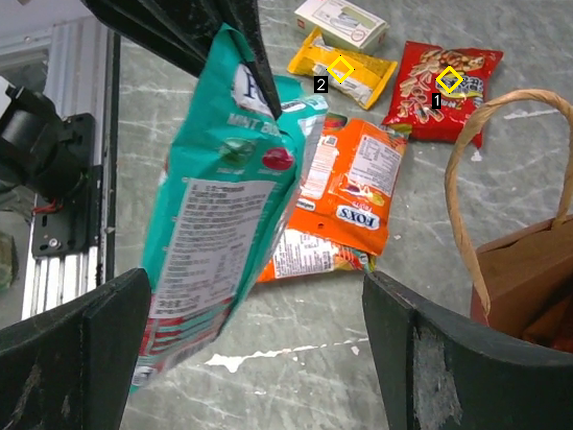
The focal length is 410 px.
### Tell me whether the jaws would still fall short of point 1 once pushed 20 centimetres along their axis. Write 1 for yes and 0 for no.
1

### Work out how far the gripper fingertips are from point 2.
42.5 centimetres

